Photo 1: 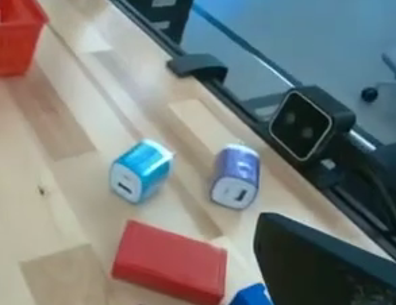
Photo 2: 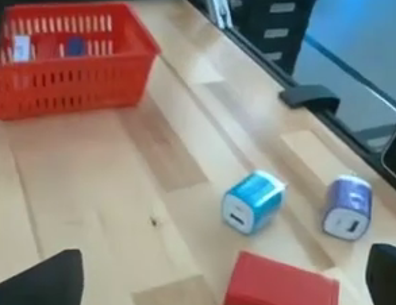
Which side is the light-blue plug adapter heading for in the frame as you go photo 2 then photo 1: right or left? left
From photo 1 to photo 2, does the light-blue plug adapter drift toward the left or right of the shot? right
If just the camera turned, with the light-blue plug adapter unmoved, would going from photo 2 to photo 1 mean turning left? no
